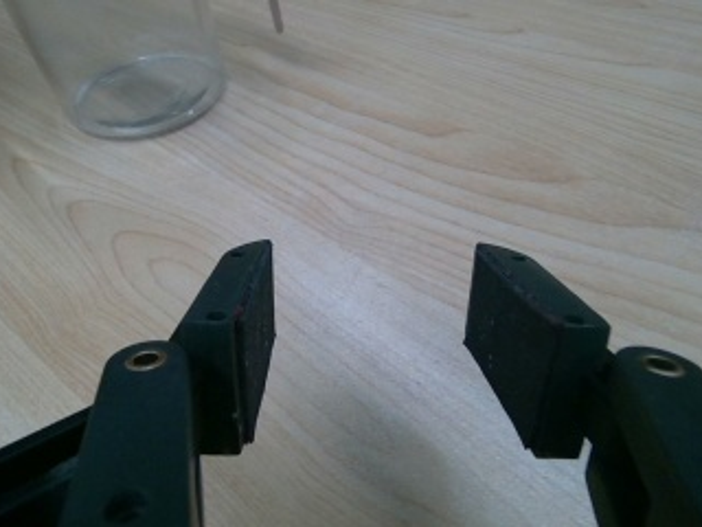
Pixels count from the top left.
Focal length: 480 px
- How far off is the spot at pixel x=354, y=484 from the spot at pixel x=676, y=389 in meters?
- 0.081 m
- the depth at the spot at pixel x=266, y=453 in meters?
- 0.125 m
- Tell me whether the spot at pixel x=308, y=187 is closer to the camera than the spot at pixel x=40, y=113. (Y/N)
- Y
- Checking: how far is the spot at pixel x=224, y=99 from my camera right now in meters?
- 0.227 m
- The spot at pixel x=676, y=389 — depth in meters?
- 0.064 m
